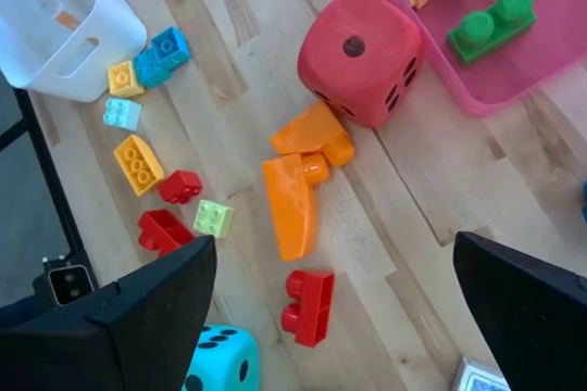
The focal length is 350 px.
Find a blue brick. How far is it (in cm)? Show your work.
Position in the image: (171, 47)
Edge pixels: (161, 32), (179, 65)
Span in the image = sqrt((179 - 161)^2 + (65 - 32)^2) = 38 px
Physical span: about 3.9 cm
Distance from the camera = focal length * physical span / span in the image = 350 * 3.9 / 38 = 35.9 cm
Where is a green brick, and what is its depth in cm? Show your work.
Position in the image: (214, 215)
Edge pixels: (197, 213), (230, 224)
Span in the image = sqrt((230 - 197)^2 + (224 - 213)^2) = 35 px
Physical span: about 3.5 cm
Distance from the camera = focal length * physical span / span in the image = 350 * 3.5 / 35 = 35.0 cm
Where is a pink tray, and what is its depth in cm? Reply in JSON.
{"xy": [578, 25], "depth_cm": 29.5}
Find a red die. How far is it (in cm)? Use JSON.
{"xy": [361, 52], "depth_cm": 26.7}
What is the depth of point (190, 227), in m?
0.39
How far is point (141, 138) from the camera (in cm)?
41.4
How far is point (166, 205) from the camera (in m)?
0.40
